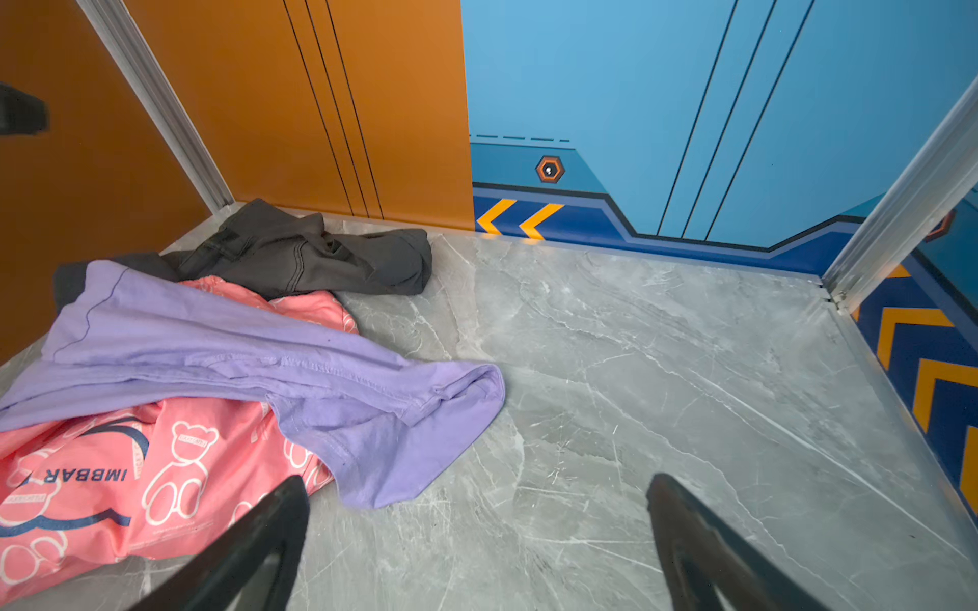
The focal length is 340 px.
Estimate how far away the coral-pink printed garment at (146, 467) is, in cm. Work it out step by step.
Physical span ~ 11.6 cm
Opposite edges: (131, 408), (170, 557)
Apparent span = sqrt((170 - 131)**2 + (557 - 408)**2) = 154 px
Distance = focal length * physical span / apparent span = 340 * 11.6 / 154 = 25.6 cm
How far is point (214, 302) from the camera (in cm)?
38.3
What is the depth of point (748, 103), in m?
0.433
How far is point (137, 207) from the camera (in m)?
0.663
